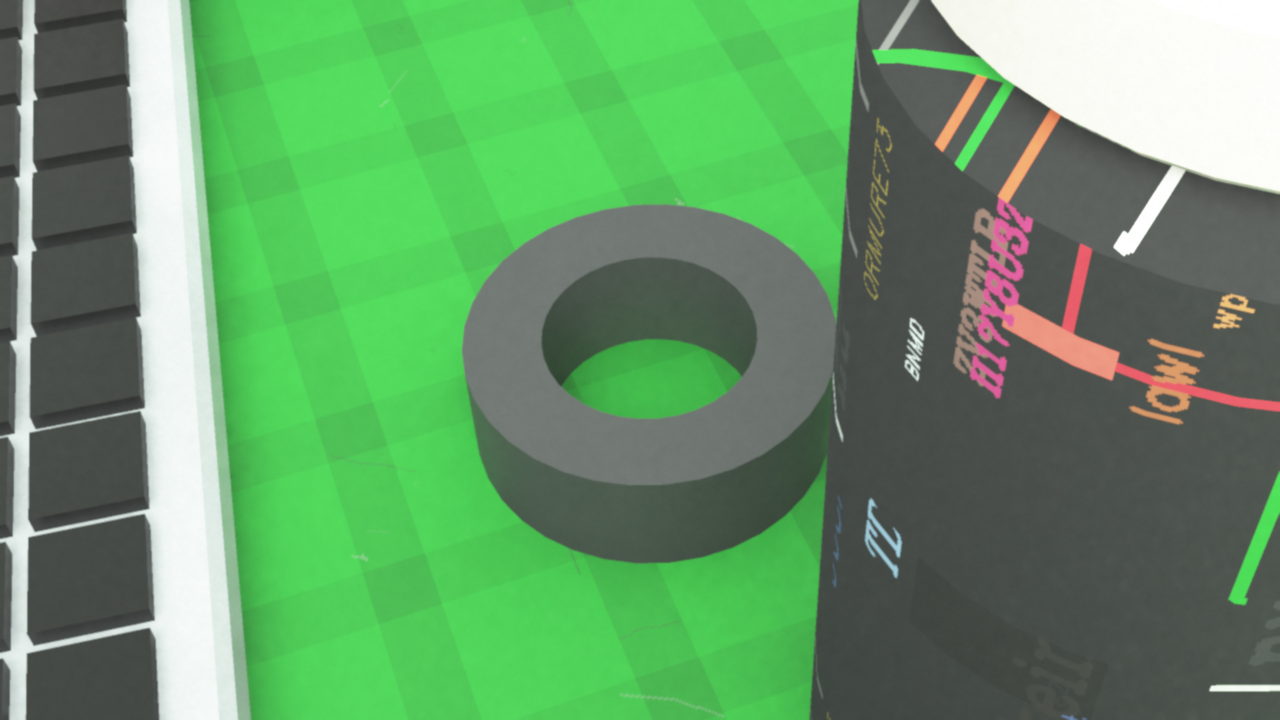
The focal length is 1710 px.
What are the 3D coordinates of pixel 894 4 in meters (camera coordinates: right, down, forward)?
(0.019, -0.026, 0.126)

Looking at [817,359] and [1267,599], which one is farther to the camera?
[817,359]

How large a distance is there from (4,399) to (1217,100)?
0.199 metres

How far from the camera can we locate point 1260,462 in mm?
119

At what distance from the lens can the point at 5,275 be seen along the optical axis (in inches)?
10.60

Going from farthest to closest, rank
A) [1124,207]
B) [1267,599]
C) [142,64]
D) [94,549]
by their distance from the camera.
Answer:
[142,64]
[94,549]
[1267,599]
[1124,207]

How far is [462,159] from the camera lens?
1.012 ft

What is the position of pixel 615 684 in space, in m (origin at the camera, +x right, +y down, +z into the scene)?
(-0.003, 0.045, 0.237)

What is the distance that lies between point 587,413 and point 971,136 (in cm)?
13.2

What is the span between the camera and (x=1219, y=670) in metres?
0.139

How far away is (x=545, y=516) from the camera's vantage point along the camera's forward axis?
0.249 m

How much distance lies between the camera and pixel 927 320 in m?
0.131

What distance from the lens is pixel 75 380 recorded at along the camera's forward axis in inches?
10.01

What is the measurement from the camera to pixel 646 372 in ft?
0.898

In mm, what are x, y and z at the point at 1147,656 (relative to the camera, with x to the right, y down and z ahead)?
(41, 24, 140)

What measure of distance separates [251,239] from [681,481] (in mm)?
103

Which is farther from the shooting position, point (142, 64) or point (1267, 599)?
point (142, 64)

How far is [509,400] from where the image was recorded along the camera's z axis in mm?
246

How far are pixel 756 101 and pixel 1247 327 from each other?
0.211 m

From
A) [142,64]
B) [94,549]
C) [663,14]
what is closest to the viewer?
[94,549]
